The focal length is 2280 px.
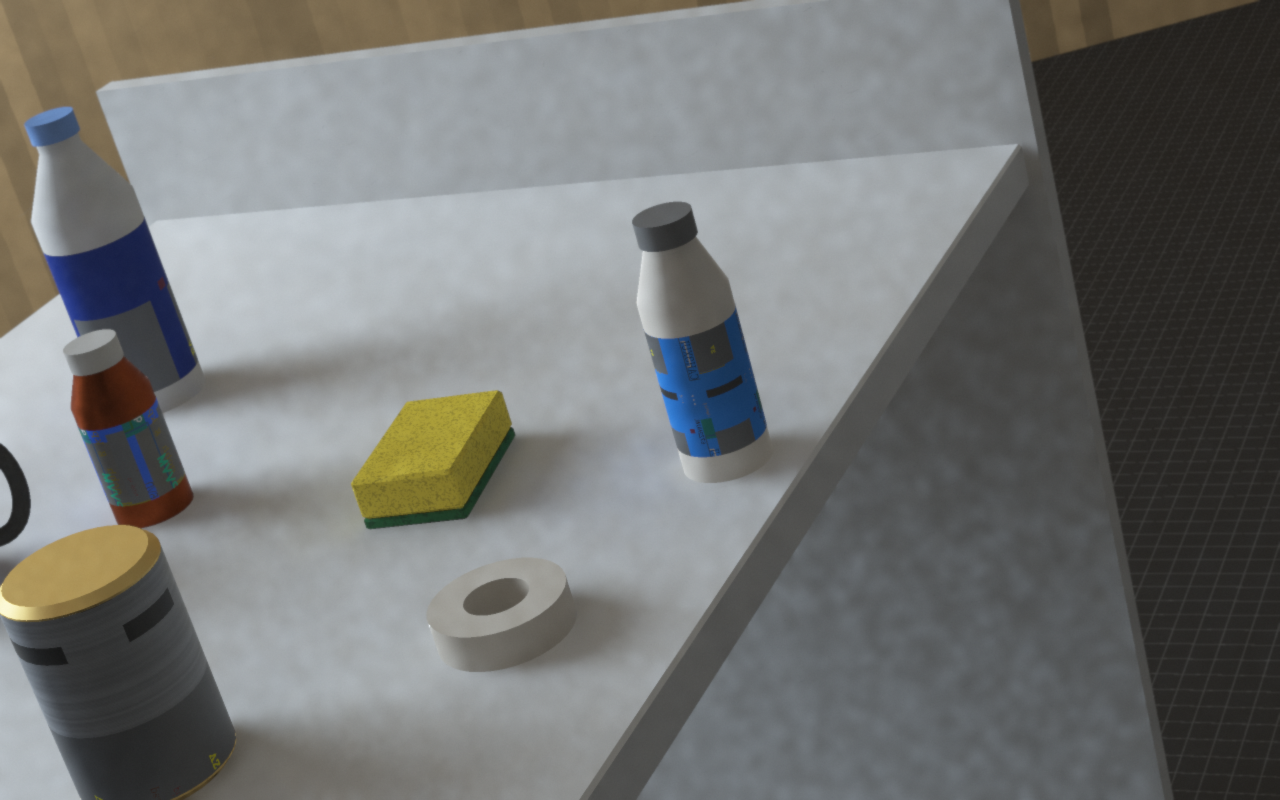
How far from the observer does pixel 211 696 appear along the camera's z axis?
39.88 inches

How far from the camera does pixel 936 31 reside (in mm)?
1440

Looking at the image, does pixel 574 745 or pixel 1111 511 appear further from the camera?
pixel 1111 511

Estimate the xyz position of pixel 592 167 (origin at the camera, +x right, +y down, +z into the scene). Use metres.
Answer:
(-0.033, -0.162, 1.595)

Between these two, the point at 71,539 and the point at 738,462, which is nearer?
the point at 71,539

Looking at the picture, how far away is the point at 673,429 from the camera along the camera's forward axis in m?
1.15

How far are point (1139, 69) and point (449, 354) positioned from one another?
258.8 centimetres

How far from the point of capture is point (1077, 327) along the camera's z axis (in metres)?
1.51

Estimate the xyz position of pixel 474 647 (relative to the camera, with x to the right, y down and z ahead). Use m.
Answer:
(-0.075, 0.112, 1.033)

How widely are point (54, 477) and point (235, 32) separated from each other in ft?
8.33

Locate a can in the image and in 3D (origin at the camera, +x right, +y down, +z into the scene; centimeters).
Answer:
[117, 666], at (-22.2, 11.3, 97.1)

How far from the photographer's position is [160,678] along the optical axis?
984 millimetres

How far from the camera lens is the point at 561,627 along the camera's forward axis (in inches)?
41.16

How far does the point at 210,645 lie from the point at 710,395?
0.28m

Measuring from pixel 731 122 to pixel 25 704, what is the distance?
0.64 m

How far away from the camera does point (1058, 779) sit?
169.6 centimetres

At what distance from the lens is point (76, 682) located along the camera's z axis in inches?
38.26

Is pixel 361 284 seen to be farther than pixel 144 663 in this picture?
Yes

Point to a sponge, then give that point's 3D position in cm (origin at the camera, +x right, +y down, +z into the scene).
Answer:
[434, 460], at (-10.7, 3.1, 118.4)
